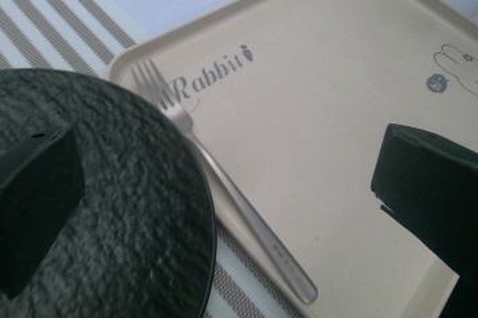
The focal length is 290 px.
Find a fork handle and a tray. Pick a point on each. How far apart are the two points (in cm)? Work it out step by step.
Fork handle: at (293, 273), depth ≈ 17.3 cm
Tray: at (296, 74), depth ≈ 25.2 cm
Gap in the image plane ≈ 14.4 cm
Depth gap = 25.2 - 17.3 = 7.9 cm
Distance = √(gap in the image plane² + depth gap²) = √(14.4² + 7.9²) = 16.4 cm
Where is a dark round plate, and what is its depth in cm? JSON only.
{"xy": [125, 271], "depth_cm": 14.7}
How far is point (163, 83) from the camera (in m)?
0.226
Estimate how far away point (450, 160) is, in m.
0.066
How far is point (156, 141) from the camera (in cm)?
18.1
